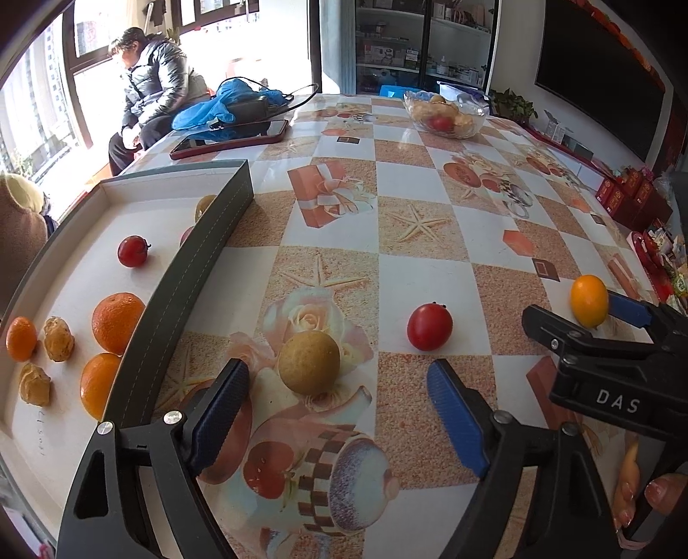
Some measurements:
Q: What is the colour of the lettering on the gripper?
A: The lettering on the gripper is white.
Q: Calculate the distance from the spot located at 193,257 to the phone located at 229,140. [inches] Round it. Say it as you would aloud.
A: Nine inches
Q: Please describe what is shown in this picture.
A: The picture shows a table with a patterned covering, on which there are several small fruits and a tray holding more of them, with gripper arms in the foreground and a seated person in the background.
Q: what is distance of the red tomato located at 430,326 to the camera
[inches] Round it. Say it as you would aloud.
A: Five inches
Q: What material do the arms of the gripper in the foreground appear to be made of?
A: The arms of the gripper appear to be made of plastic.
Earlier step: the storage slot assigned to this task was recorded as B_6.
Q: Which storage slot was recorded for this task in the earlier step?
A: The recorded storage slot was B_6.
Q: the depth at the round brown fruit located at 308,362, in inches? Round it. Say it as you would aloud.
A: Four inches
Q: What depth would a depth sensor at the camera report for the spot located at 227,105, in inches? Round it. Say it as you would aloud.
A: Twelve inches
